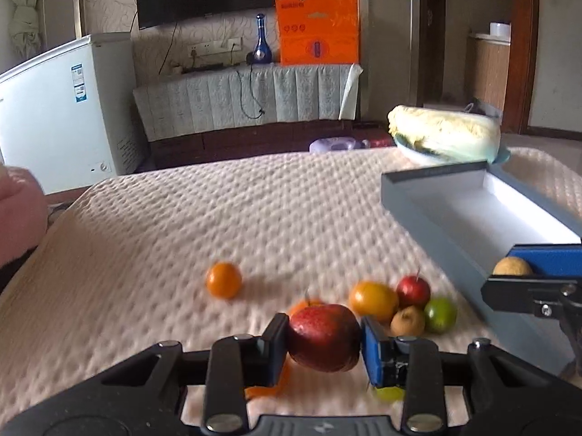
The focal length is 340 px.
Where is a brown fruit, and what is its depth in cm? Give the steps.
Pixel: (407, 320)
Endpoints: (391, 321), (425, 321)
Apparent size = 425 - 391 = 34 px
Physical size ≈ 2.5 cm
Distance from the camera = focal length * physical size / apparent size = 340 * 2.5 / 34 = 25.0 cm
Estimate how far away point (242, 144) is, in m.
1.79
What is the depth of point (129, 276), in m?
0.32
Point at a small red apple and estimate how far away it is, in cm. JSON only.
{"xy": [413, 291], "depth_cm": 26.1}
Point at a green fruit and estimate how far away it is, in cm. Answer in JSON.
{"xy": [440, 315], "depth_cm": 24.6}
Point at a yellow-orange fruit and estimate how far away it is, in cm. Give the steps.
Pixel: (373, 301)
Endpoints: (350, 291), (397, 309)
Apparent size = sqrt((397 - 350)^2 + (309 - 291)^2) = 50 px
Physical size ≈ 3.9 cm
Distance from the camera = focal length * physical size / apparent size = 340 * 3.9 / 50 = 26.5 cm
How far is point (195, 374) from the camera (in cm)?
9.0
